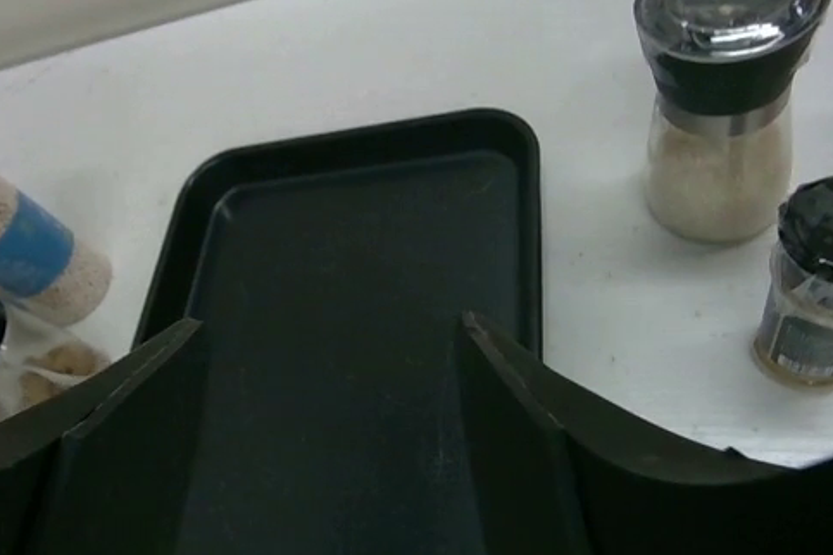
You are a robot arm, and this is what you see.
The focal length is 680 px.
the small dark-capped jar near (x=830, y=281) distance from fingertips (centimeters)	16.5
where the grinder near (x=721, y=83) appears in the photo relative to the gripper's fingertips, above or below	above
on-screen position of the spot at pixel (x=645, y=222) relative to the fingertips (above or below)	above
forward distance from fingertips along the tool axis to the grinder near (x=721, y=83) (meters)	0.117
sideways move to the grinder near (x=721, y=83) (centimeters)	right 13.8
